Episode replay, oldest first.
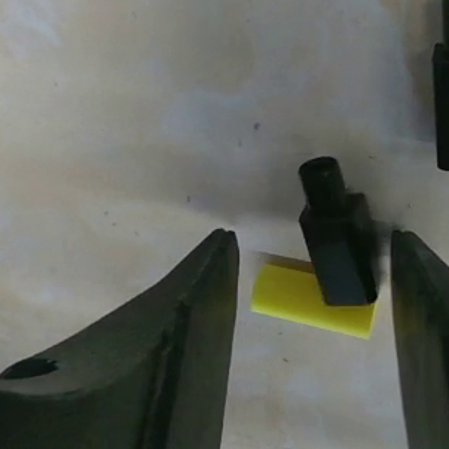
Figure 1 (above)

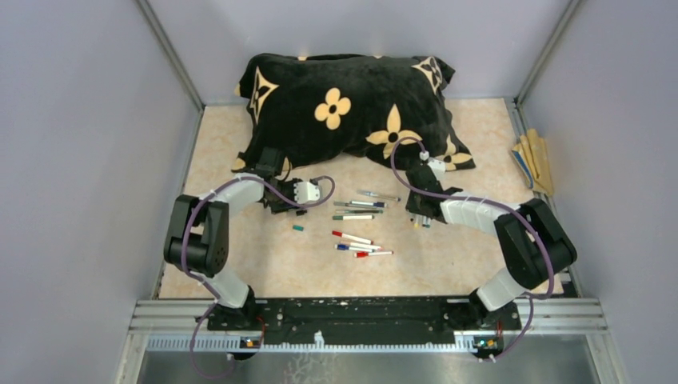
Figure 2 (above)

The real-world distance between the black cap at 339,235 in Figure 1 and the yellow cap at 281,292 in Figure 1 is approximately 1 inch.
